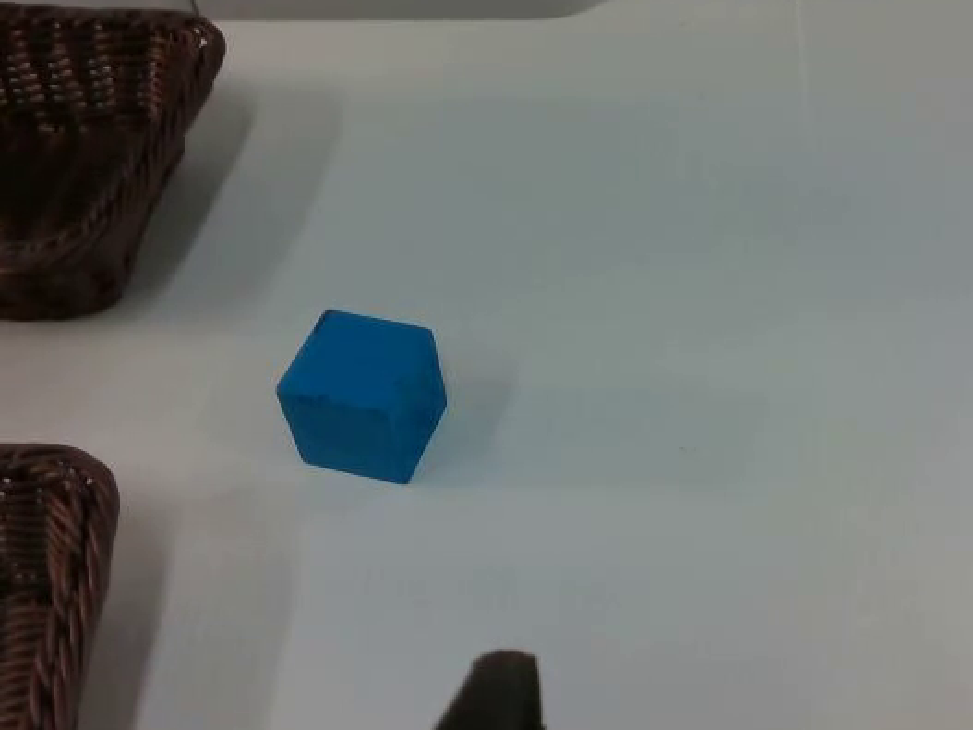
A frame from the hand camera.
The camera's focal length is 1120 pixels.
1. What's the camera depth reading for the blue cube? In inches, please.
17.6 in.
2. Would the blue cube make it through a 7 in-wide passage? Return a boolean.
True
